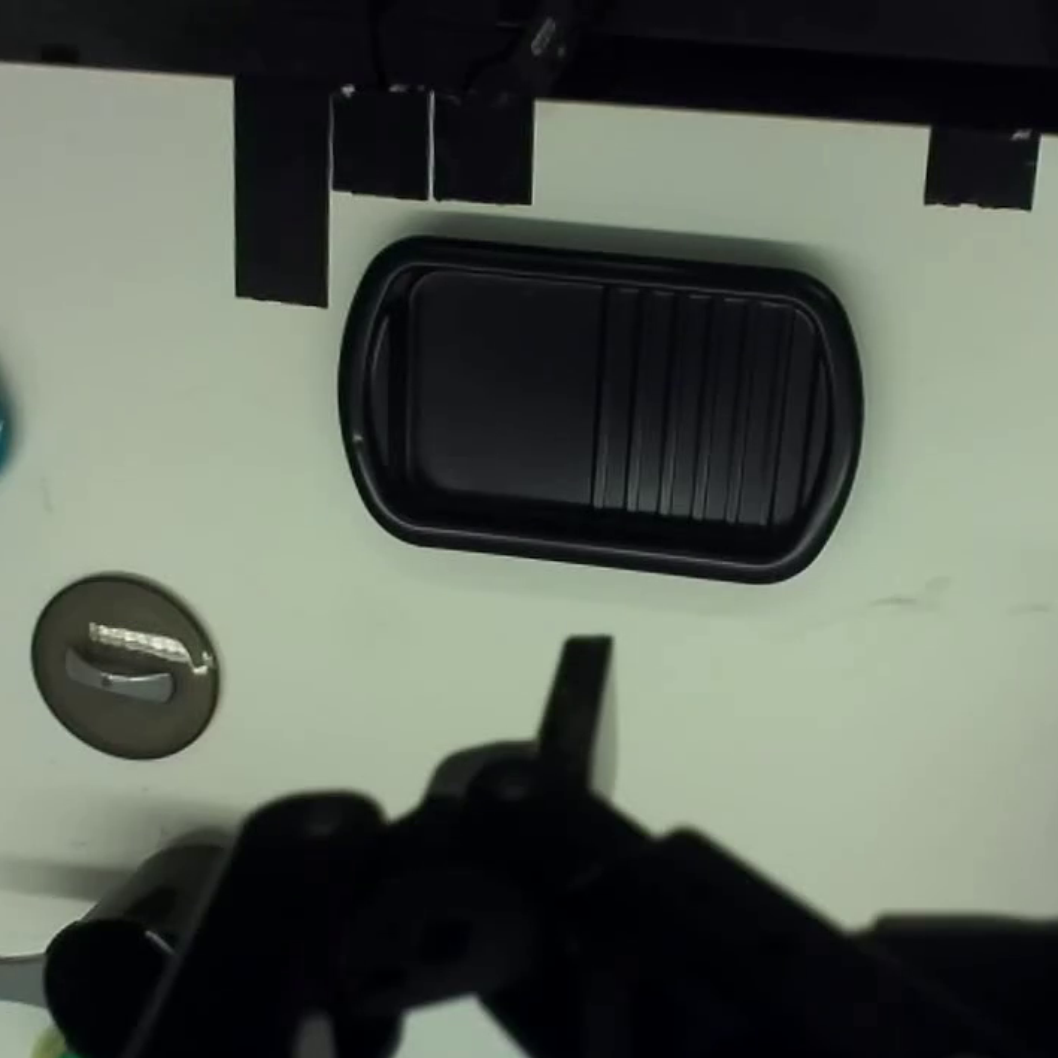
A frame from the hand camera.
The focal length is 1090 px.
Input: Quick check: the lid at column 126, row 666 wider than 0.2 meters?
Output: no
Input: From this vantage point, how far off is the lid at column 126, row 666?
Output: 63.3 centimeters
